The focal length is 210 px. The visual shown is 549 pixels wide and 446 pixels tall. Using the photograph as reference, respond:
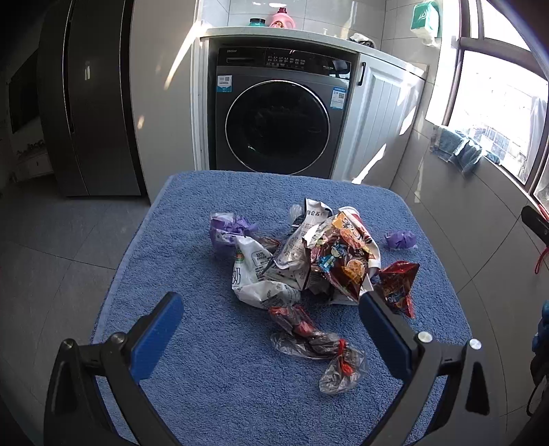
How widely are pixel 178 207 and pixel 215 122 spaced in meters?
0.667

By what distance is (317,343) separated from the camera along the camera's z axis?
0.668 feet

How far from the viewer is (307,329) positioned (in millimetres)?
214

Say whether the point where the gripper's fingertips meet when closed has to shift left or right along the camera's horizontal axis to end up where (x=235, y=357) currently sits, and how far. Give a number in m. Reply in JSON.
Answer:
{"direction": "left", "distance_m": 0.039}

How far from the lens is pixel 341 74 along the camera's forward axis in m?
0.700

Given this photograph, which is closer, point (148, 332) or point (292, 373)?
point (148, 332)

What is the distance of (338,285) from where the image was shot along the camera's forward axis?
22.1cm

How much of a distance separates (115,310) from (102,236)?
1014 millimetres

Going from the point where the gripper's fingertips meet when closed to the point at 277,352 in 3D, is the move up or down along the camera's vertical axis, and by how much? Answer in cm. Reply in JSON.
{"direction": "down", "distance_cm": 10.1}

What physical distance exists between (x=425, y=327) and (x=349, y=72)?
979mm

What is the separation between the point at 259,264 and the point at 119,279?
211 millimetres

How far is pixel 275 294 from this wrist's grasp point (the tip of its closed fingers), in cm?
9.0

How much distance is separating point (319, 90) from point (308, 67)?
0.386ft

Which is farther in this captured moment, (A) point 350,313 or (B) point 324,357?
(A) point 350,313

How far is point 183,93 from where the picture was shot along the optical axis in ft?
2.261

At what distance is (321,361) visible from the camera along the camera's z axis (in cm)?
20.4

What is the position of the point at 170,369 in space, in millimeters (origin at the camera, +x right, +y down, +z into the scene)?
(-111, 151, 176)

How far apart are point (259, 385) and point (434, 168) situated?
3.478 ft

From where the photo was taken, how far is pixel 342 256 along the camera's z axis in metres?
0.232

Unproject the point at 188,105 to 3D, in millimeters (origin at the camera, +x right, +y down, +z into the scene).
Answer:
(-351, -534, 732)

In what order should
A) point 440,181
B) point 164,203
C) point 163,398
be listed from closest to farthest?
1. point 163,398
2. point 164,203
3. point 440,181

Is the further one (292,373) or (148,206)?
(148,206)

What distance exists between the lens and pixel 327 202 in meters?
0.423

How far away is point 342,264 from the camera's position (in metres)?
0.229

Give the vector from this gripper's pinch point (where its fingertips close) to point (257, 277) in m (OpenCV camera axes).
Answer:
(-0.017, 0.022, 0.126)

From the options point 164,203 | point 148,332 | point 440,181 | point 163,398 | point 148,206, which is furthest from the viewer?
point 148,206

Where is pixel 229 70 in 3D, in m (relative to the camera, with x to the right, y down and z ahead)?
(-0.181, -0.686, 0.691)
